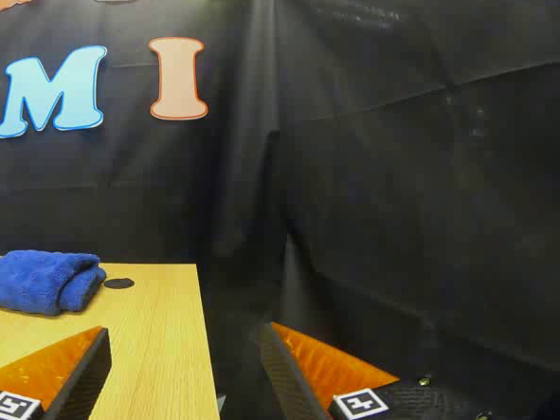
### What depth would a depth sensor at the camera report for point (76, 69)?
0.569 meters.

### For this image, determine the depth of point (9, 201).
The depth is 0.538 meters.

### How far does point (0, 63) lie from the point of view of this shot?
0.486 meters, roughly.

